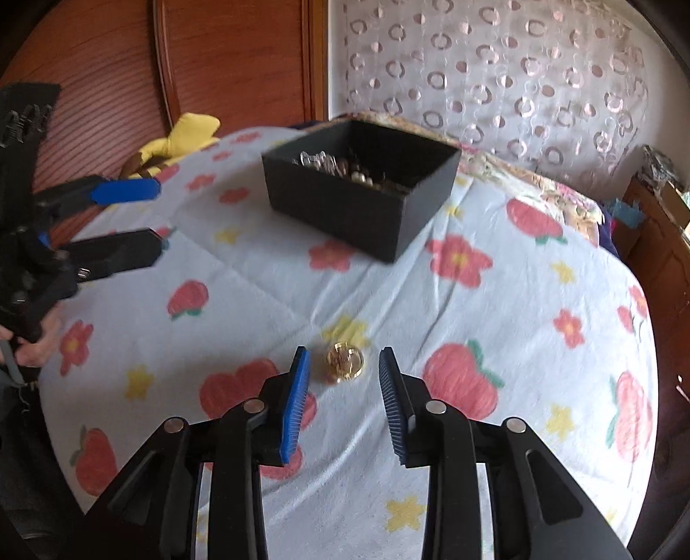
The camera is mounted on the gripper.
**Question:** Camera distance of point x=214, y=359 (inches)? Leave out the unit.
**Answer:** 5.5

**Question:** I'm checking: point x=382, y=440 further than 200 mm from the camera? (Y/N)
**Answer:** N

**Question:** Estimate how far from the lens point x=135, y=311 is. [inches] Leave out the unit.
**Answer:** 6.3

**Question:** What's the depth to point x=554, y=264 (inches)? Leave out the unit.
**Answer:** 7.7

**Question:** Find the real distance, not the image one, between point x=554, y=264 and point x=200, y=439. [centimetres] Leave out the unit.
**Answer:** 28.1

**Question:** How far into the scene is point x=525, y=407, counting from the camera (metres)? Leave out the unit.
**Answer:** 0.118

